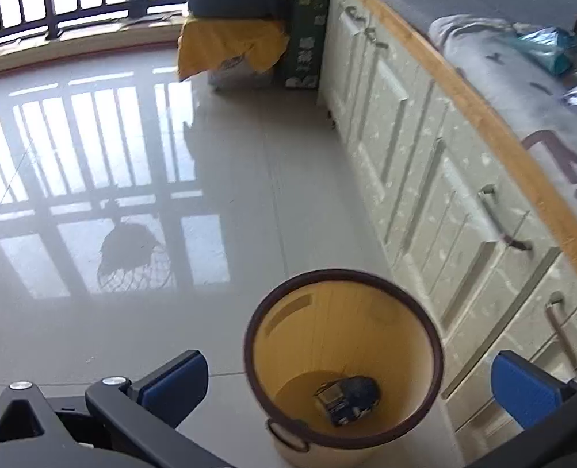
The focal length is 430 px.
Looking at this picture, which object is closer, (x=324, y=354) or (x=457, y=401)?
(x=457, y=401)

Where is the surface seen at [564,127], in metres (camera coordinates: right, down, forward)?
(0.256, -0.105, 0.336)

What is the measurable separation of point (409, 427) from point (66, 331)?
0.687 m

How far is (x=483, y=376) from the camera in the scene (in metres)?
0.513

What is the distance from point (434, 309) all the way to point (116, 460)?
0.650 meters

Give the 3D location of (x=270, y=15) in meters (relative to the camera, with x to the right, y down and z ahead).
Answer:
(-0.075, -0.690, 1.236)

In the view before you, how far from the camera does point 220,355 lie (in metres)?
0.767

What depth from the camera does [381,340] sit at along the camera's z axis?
0.624 m

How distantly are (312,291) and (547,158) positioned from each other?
361mm

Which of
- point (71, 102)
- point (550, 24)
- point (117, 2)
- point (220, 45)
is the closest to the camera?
point (550, 24)

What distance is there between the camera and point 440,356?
48.5 centimetres

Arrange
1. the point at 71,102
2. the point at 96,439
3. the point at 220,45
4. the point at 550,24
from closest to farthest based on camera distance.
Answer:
the point at 96,439, the point at 550,24, the point at 220,45, the point at 71,102

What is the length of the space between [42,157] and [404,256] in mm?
1116

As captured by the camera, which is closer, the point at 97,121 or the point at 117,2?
the point at 97,121

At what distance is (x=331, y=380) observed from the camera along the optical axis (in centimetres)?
72.7

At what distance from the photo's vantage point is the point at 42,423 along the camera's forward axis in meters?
0.073

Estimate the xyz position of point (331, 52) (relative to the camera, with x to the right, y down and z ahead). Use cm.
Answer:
(11.4, -53.7, 118.3)

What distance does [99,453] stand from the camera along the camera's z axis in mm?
65

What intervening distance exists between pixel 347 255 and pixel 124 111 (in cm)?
93.4

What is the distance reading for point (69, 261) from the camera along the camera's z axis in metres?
0.905

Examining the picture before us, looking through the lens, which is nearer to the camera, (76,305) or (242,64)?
(76,305)

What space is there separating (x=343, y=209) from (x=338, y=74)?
15.47 inches

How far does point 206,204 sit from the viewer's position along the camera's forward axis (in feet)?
3.438
